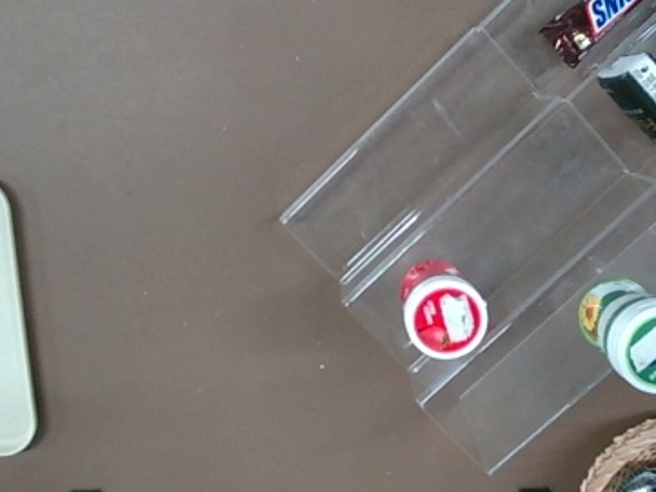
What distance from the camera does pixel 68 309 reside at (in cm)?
64.9

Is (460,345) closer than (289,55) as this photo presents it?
Yes

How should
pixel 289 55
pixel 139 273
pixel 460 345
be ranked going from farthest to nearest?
pixel 139 273, pixel 289 55, pixel 460 345

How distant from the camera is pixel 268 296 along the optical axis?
63.3 centimetres

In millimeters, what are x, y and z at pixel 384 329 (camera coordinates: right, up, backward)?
(48, -72, -617)

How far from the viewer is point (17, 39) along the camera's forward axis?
610 mm

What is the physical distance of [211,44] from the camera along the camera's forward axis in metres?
0.598

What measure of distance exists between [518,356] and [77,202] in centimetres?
39.8

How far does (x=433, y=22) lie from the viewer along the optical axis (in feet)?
1.914

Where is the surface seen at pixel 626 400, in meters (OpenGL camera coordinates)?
(0.265, -0.138, -0.632)

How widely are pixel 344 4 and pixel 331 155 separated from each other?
122 mm

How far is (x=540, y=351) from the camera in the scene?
59.1 centimetres

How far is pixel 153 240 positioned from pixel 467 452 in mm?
337

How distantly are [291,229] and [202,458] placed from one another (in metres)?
0.229

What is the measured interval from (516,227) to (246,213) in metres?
0.231

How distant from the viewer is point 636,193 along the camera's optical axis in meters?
0.595

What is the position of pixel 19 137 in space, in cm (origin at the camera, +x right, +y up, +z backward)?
(-26.0, 9.2, -62.4)

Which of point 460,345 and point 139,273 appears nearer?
point 460,345

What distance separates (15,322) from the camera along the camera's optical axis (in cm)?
65.1

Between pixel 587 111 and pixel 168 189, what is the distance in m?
0.359

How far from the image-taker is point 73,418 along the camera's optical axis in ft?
2.188

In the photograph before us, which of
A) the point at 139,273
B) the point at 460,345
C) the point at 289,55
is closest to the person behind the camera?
the point at 460,345

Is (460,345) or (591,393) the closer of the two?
(460,345)
